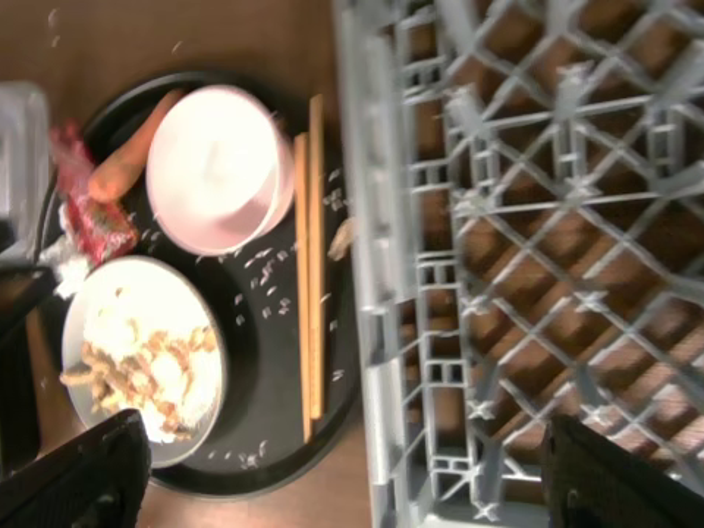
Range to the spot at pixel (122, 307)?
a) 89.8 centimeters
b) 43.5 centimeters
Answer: b)
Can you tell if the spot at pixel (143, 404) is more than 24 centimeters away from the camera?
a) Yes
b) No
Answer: a)
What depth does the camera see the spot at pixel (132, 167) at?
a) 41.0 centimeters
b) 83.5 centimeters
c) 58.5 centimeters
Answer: a)
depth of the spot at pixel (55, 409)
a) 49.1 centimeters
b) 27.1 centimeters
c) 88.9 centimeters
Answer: a)
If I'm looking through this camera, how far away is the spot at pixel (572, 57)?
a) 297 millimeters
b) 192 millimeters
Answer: a)
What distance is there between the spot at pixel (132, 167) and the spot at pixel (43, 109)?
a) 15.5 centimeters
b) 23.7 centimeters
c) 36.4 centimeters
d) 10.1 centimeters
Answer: a)
